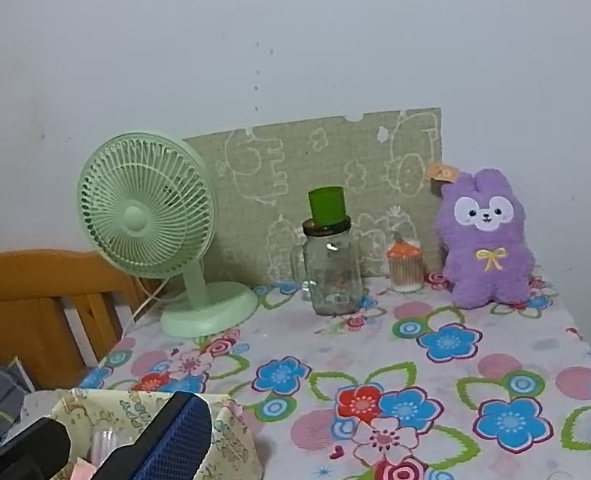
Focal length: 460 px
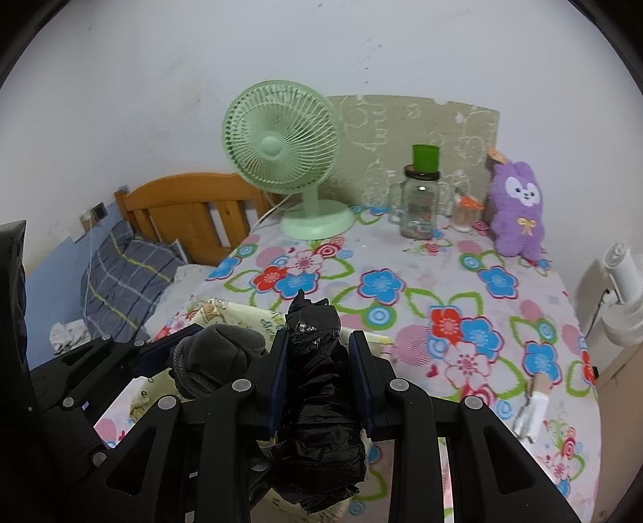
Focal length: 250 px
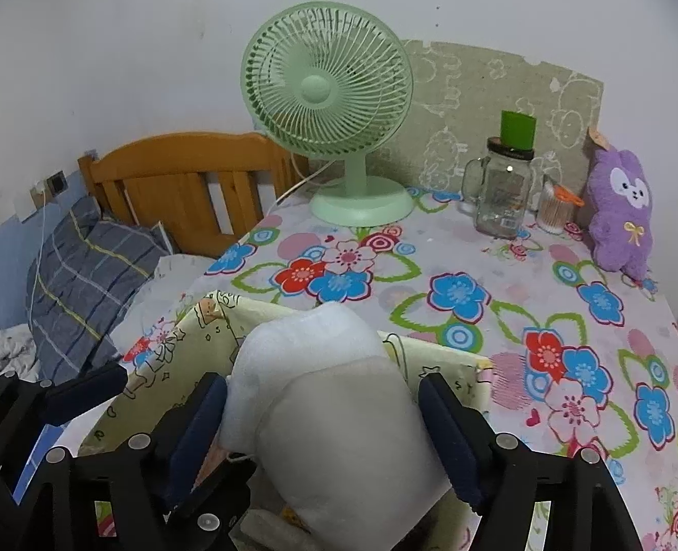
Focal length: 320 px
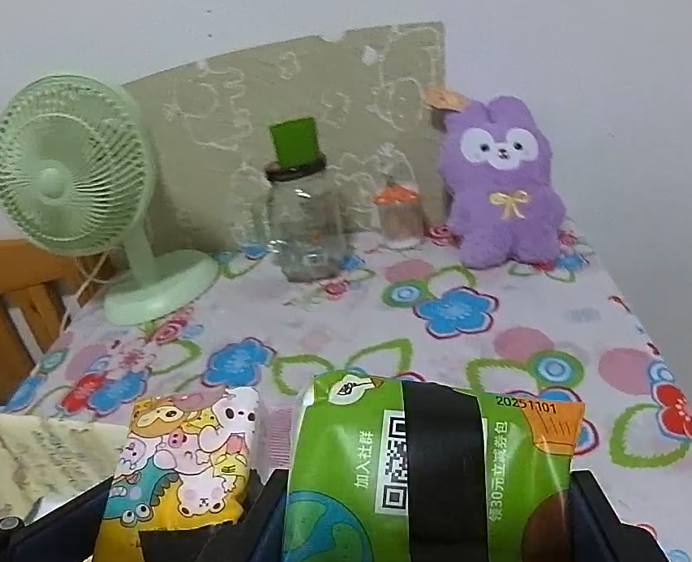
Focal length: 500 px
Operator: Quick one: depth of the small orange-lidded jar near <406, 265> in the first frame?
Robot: around 70.4 centimeters
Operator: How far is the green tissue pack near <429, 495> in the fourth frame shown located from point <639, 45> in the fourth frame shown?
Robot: around 68.0 centimeters
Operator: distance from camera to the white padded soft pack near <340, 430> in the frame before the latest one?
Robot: around 9.2 centimeters
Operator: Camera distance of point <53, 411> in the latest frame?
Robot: around 46.5 centimeters
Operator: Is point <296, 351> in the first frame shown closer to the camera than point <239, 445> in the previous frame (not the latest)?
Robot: no
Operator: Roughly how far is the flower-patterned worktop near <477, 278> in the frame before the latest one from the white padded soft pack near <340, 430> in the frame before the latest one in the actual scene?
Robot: around 32.3 centimeters
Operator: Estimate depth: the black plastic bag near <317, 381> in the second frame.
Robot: around 9.8 centimeters
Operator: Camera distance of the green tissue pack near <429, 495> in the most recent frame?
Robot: around 9.7 centimeters
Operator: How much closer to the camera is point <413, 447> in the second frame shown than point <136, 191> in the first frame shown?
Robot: 55.0 centimeters
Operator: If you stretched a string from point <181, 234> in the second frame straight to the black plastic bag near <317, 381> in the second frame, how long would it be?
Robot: around 99.7 centimeters
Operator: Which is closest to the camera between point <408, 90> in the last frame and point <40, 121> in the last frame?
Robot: point <40, 121> in the last frame
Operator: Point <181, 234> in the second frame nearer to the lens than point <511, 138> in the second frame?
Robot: no
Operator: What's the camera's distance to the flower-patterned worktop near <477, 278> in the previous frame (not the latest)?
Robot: around 36.2 centimeters
